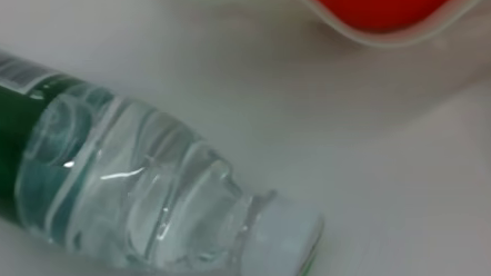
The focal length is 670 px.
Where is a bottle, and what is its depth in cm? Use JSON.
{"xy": [76, 180], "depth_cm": 22.4}
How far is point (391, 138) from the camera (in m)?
0.266
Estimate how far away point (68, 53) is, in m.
0.310
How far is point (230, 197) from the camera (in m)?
0.221
